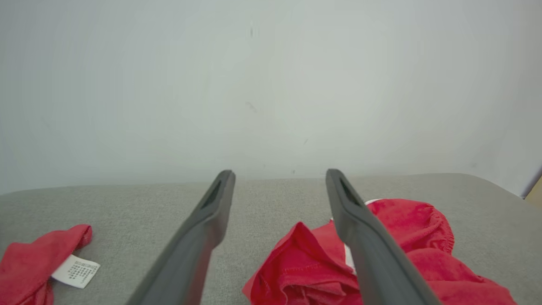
Give the depth of the spot at 265,177 relative to the camera. (Unit: centimeters)
=> 63.5 cm
Give me the depth of the spot at 449,32. (Unit: centimeters)
=> 60.3 cm
Taking depth into account, what's the distance between the spot at 282,182 and the shorts at 410,218? (Unit: centimeters)
=> 21.0 cm
Depth reading at the shorts at 410,218? (Unit: centimeters)
=> 29.1 cm
Depth to the spot at 58,116, please. (Unit: centimeters)
=> 45.3 cm
How much distance lies between the spot at 387,8 and the spot at 265,177, point to point? (Unit: centimeters)
=> 51.8 cm
